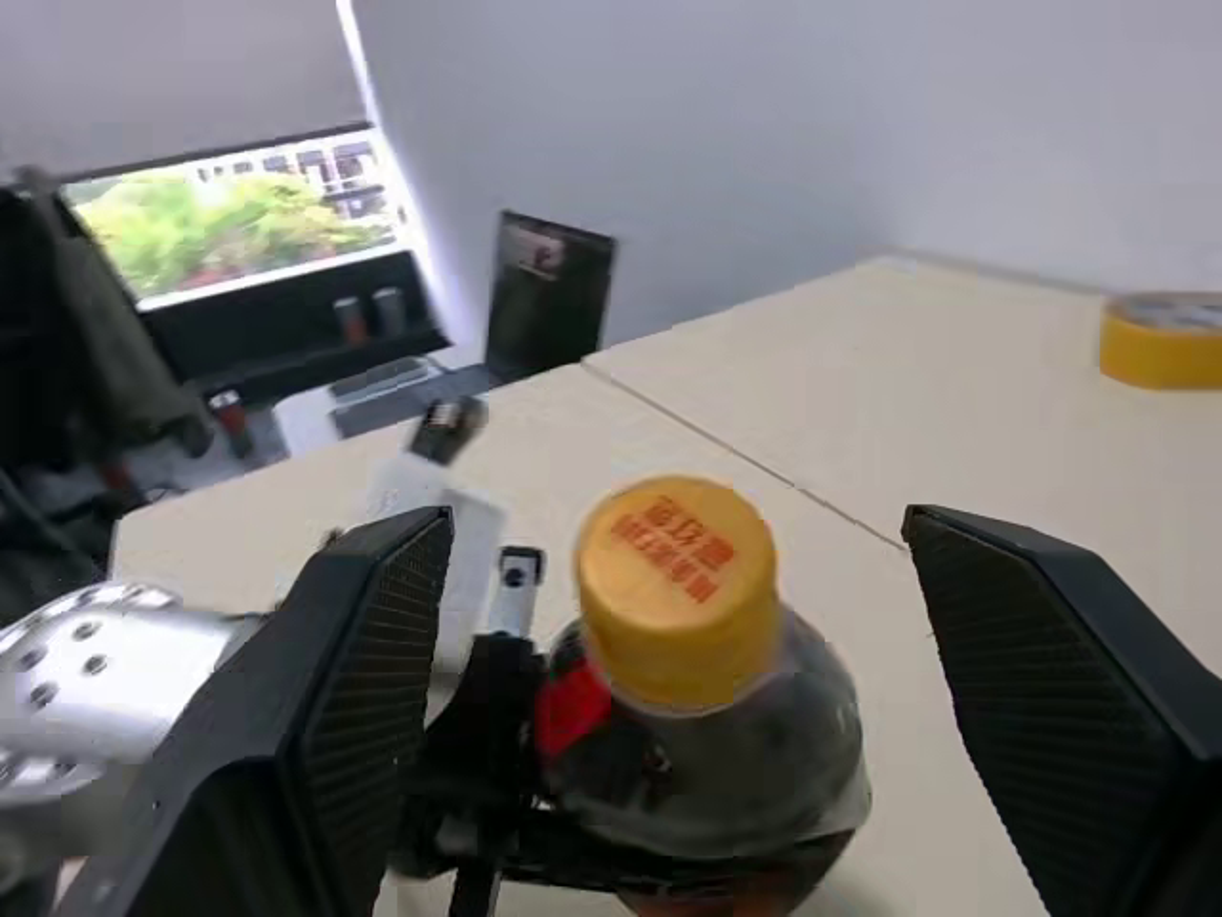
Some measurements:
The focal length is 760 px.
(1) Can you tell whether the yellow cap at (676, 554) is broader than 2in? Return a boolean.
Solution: false
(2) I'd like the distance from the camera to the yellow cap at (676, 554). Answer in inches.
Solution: about 3.7in
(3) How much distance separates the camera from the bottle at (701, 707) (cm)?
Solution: about 9.9cm
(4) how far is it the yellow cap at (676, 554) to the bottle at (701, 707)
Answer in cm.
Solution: about 2.1cm
